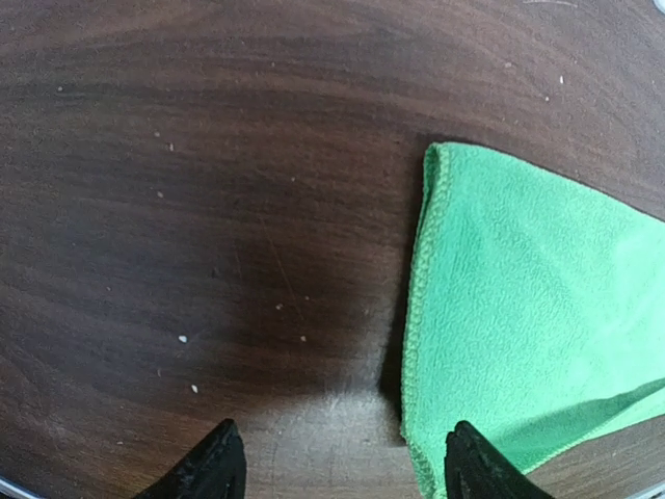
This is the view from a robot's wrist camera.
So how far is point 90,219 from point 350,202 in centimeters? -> I get 11 cm.
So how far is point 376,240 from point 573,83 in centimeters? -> I get 16 cm.
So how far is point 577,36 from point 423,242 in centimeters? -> I get 18 cm.
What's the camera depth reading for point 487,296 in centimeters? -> 15 cm from the camera.
